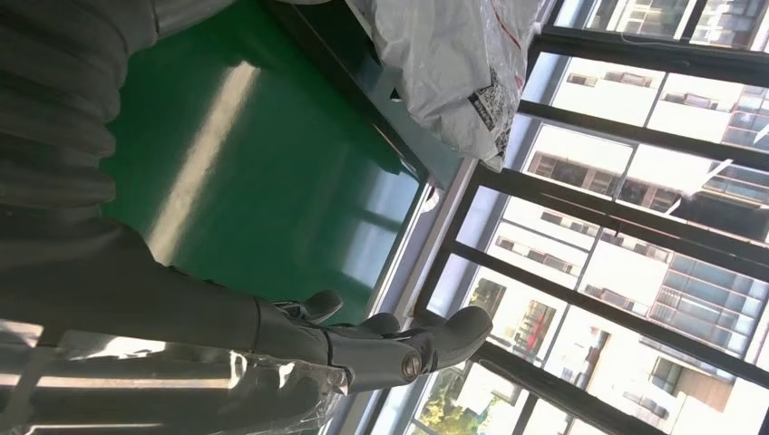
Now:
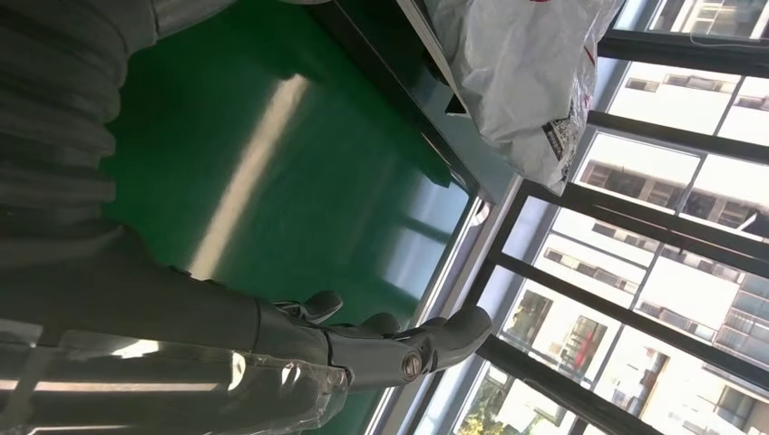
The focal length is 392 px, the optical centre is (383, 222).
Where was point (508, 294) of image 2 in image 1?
[463, 281]
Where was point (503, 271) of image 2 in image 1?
[458, 259]
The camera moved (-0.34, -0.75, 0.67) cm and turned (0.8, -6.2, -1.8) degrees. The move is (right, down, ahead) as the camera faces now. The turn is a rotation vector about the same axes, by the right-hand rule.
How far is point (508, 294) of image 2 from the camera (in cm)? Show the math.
In image 1: (463, 281)
Lens distortion: small
Without the rotation = (463, 281) rotated by (-0.8, 6.2, 1.8) degrees = (507, 292)
Parallax in y = 292 - 294 = -2 px, too small to triangulate
Estimated depth ≈ 229.3 cm
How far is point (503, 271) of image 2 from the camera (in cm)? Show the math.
In image 1: (458, 259)
Lens distortion: small
Without the rotation = (458, 259) rotated by (-0.8, 6.2, 1.8) degrees = (502, 269)
Parallax in y = 269 - 271 = -2 px, too small to triangulate
Estimated depth ≈ 230.5 cm
